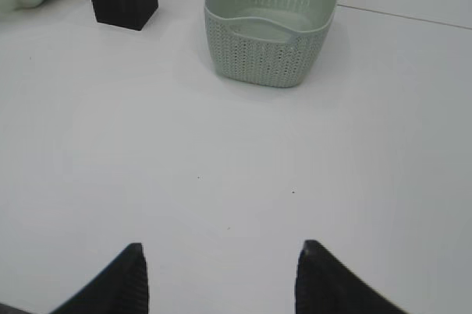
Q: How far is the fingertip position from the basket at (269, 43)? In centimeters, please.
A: 35.8 cm
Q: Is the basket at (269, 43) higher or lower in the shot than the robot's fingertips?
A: higher
